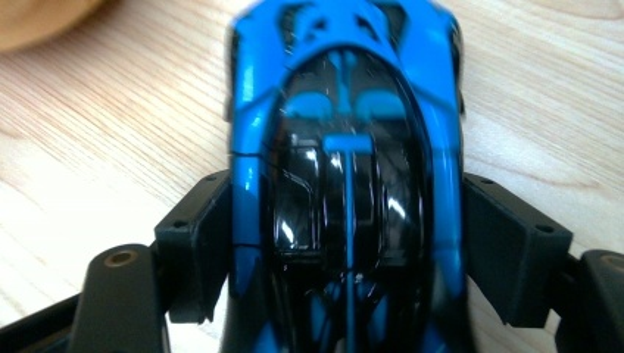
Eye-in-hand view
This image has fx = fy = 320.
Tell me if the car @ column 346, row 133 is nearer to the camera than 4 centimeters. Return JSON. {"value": false}
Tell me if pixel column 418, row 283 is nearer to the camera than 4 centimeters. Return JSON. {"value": false}
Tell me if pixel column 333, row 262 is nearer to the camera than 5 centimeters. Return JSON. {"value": false}
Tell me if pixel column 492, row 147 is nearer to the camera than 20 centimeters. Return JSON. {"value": true}
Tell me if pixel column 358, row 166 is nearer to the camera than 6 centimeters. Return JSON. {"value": false}
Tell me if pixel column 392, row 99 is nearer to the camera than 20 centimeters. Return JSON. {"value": true}
